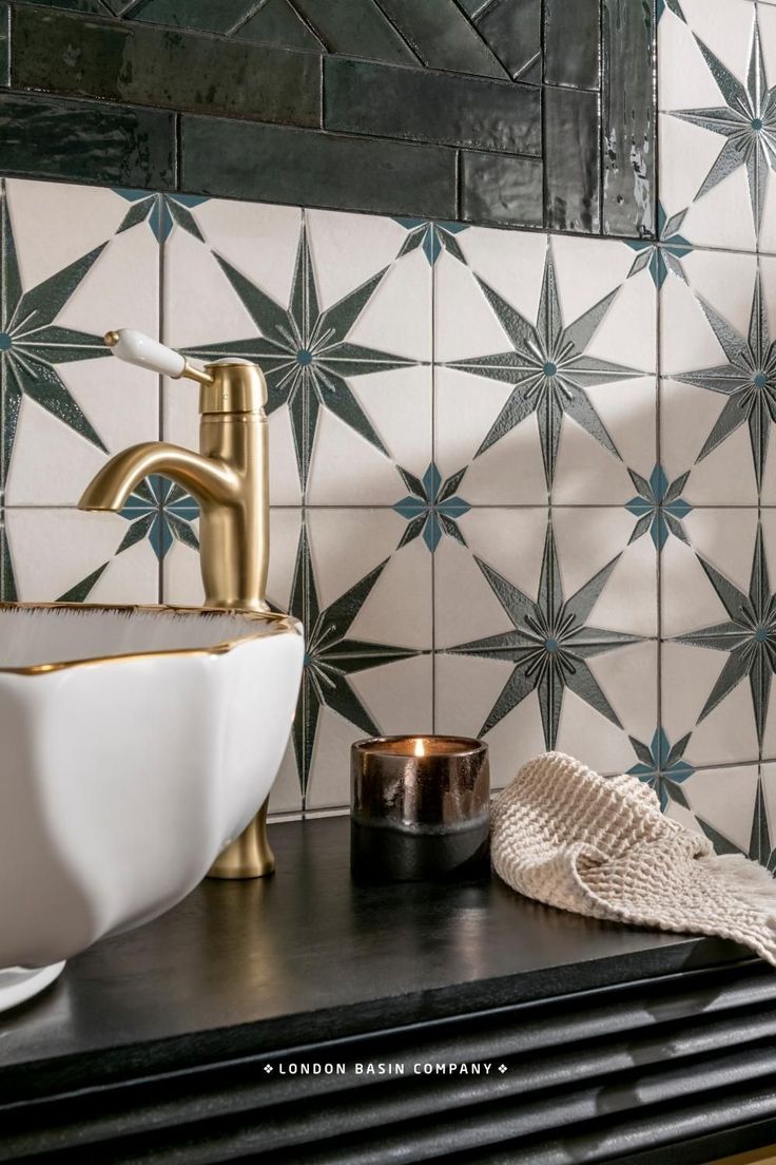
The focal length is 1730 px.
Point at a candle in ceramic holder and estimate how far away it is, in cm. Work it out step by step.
Position in the image: (419, 808)
Endpoints: (412, 881), (427, 737)
Span in the image = √((427 - 412)² + (881 - 737)²) = 145 px
True span ≈ 8.6 cm
Distance from the camera = focal length · true span / span in the image = 1730 · 8.6 / 145 = 102.6 cm
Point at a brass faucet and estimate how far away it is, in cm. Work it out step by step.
Position in the image: (217, 505)
Endpoints: (176, 351), (265, 874)
Span in the image = √((265 - 176)² + (874 - 351)²) = 531 px
True span ≈ 32.3 cm
Distance from the camera = focal length · true span / span in the image = 1730 · 32.3 / 531 = 105.2 cm
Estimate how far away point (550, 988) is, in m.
0.898
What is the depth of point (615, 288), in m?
1.303
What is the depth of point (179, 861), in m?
0.835
